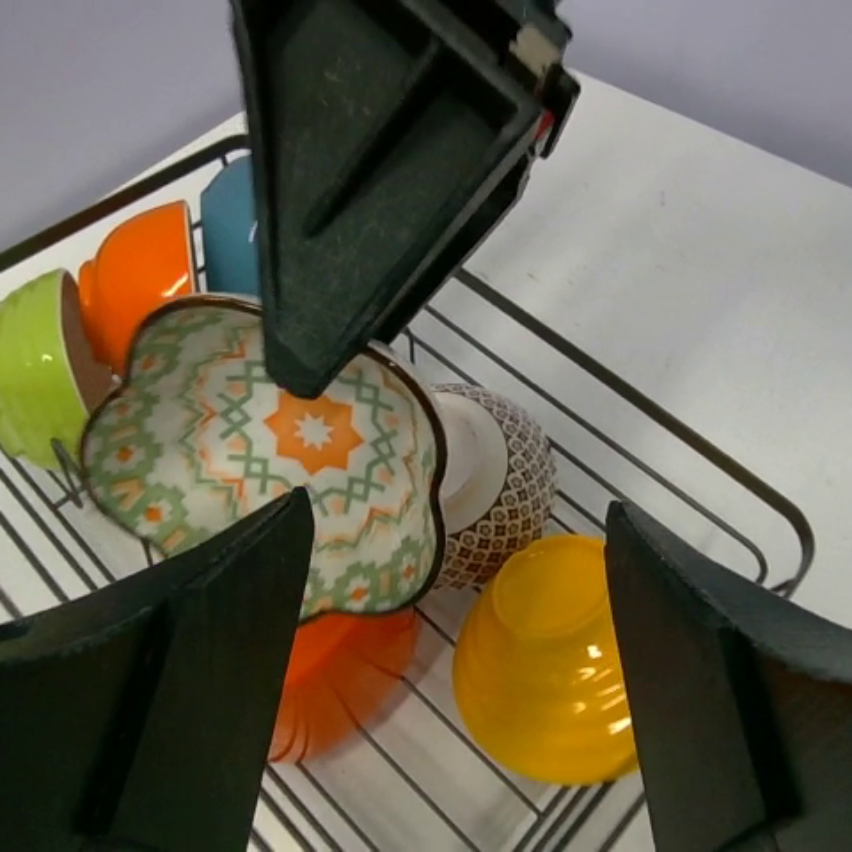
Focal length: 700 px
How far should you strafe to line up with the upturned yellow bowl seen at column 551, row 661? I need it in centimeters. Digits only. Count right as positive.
3.2
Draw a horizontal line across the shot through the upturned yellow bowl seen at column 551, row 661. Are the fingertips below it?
no
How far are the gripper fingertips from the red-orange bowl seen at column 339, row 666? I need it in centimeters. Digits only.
16.6
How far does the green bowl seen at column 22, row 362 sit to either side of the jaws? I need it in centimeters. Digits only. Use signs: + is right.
-21.5
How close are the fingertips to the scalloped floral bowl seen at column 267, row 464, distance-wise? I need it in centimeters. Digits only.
6.2
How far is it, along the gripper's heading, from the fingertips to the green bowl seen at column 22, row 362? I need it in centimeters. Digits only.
14.7
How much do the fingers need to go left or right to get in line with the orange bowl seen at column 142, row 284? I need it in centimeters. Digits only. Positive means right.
-16.6
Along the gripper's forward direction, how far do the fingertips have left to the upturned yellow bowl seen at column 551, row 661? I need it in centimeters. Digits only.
2.5
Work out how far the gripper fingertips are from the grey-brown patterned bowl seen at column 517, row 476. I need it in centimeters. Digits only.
19.6
